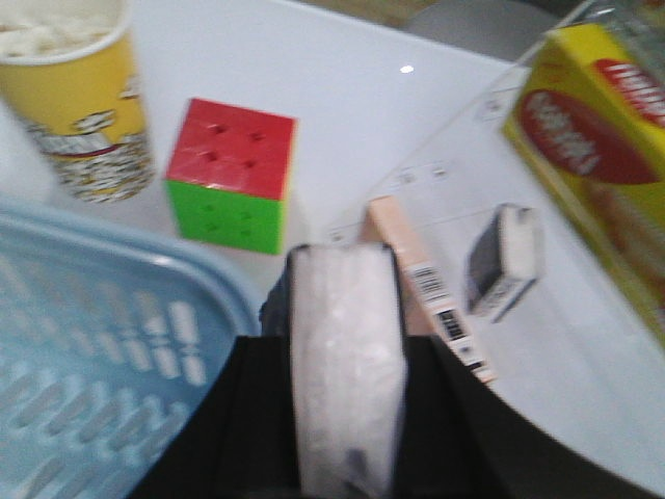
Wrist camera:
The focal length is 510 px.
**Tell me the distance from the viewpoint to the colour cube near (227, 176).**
0.380 m

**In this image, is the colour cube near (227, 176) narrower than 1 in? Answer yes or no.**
no

